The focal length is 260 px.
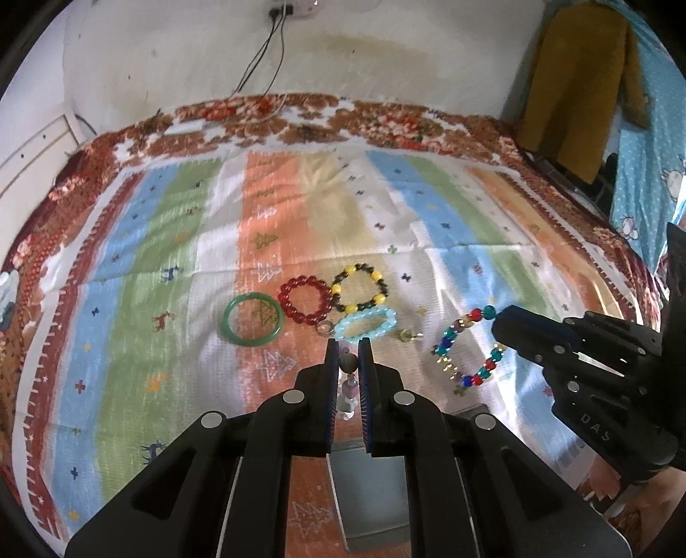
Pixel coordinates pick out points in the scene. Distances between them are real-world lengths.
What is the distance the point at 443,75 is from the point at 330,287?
3.607ft

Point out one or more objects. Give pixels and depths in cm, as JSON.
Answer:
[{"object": "bed", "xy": [172, 266], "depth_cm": 31.8}]

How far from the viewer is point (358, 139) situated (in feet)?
2.302

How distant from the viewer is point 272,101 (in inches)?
29.36

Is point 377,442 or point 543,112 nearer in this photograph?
point 377,442

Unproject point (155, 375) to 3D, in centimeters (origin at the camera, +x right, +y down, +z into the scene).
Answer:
(-20.8, 10.0, 21.8)

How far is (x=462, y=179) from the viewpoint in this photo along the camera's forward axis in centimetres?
65.5

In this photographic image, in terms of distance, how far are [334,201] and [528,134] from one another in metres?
1.044

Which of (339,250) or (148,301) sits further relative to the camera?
(339,250)

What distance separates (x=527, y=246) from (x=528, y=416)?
397 mm

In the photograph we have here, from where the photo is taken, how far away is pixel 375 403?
0.077 metres

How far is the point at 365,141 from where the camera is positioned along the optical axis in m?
0.702

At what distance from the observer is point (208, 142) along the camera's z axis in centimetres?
60.9

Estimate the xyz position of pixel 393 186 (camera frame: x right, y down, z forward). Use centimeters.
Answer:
(9.9, -20.7, 53.5)

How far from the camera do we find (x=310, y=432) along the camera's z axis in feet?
0.217

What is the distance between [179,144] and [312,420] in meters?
0.847

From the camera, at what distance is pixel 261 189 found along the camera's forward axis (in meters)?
0.468

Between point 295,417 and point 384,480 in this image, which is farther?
point 384,480
